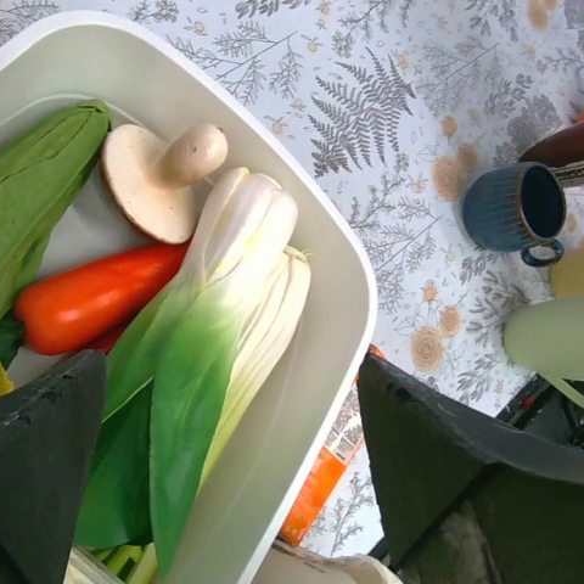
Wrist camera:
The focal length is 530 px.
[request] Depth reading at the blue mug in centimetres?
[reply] approx. 47.0 centimeters
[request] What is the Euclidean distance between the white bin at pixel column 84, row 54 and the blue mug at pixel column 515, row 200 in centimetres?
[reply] approx. 38.4 centimeters
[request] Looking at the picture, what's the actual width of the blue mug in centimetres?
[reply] approx. 9.8 centimeters
